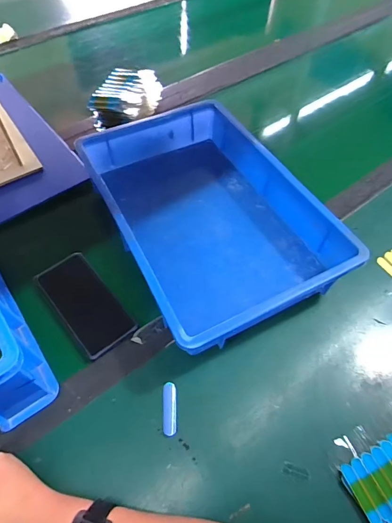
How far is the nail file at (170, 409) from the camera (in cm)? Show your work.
Opposite edges: (170, 382), (170, 437)
True size ≈ 6.9 cm
Apparent size = 437 − 382 = 55 px
Focal length ≈ 360 px
Depth = focal length × true size / apparent size = 360 × 6.9 / 55 = 45.2 cm
